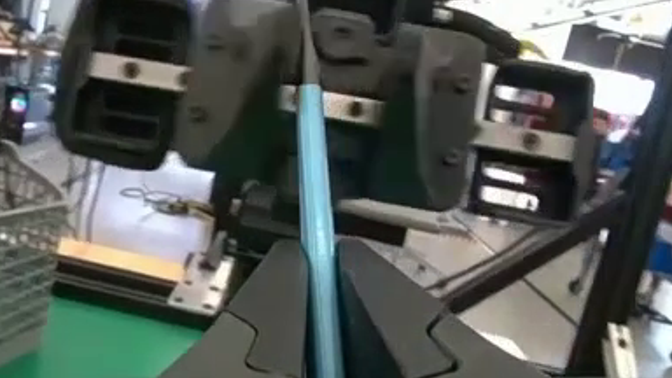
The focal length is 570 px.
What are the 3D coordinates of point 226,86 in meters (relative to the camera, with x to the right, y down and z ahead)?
(-0.037, -0.034, 0.185)

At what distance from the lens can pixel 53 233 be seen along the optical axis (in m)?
0.446

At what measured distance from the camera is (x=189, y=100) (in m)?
0.183

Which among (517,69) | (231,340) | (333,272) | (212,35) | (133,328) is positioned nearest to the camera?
(231,340)

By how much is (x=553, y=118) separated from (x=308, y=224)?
14.3 cm

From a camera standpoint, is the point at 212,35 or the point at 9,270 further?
the point at 9,270

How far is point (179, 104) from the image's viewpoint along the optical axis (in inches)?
7.92

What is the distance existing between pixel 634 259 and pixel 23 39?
15.793ft

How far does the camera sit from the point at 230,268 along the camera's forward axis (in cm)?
70.1

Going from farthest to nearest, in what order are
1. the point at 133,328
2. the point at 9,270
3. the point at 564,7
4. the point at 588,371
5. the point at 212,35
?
the point at 564,7
the point at 588,371
the point at 133,328
the point at 9,270
the point at 212,35

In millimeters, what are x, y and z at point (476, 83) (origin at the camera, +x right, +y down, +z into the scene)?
(45, -35, 191)

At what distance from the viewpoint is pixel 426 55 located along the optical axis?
187 mm

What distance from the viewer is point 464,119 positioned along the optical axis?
19.0 cm

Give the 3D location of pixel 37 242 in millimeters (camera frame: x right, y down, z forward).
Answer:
(-238, 43, 430)

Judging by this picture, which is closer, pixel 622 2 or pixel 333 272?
pixel 333 272

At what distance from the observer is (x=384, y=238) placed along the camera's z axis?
1185 mm

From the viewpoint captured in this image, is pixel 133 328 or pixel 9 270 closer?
pixel 9 270

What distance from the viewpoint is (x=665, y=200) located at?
611 mm

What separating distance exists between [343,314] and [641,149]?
601 mm

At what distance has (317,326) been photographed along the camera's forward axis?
9.1 centimetres

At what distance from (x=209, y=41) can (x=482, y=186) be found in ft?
0.365

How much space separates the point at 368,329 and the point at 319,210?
0.030m

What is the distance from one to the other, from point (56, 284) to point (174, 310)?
0.417ft
